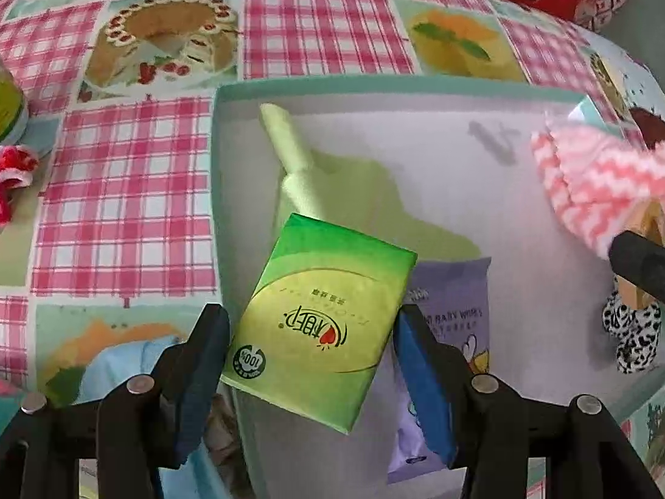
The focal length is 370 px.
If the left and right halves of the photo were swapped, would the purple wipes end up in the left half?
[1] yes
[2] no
[1]
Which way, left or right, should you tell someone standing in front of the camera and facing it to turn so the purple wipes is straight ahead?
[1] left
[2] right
[1]
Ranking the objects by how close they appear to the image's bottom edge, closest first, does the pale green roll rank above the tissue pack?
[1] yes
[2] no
[2]
